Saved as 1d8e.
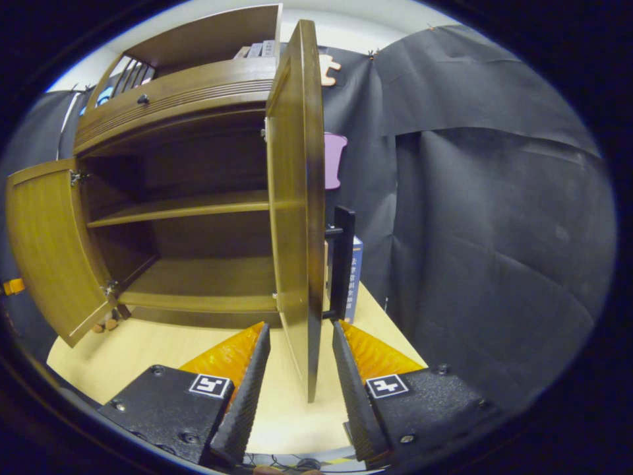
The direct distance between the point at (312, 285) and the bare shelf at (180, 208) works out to 0.321 metres.
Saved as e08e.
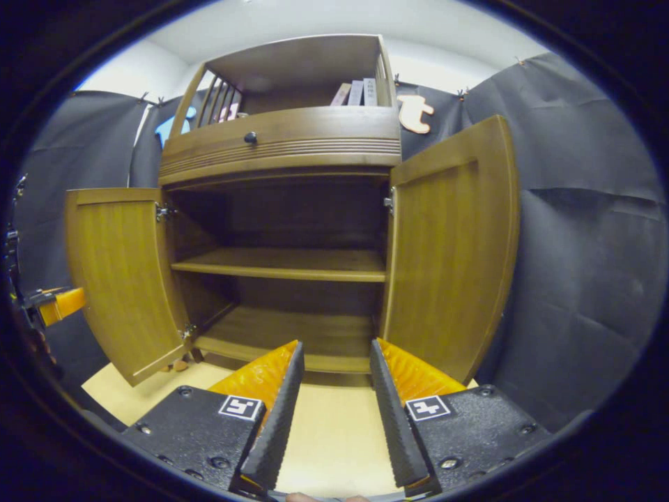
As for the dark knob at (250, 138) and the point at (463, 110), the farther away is the point at (463, 110).
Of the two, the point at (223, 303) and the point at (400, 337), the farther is the point at (223, 303).
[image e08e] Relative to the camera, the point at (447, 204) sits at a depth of 0.186 metres.
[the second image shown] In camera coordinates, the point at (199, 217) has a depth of 0.498 metres.
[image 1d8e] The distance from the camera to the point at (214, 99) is 0.245 metres.
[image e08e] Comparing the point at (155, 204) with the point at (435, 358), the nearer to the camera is the point at (435, 358).
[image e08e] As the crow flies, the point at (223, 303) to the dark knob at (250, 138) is 0.570 metres.
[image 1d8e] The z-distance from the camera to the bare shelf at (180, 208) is 0.316 metres.
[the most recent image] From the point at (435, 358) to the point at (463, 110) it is 1.225 metres.
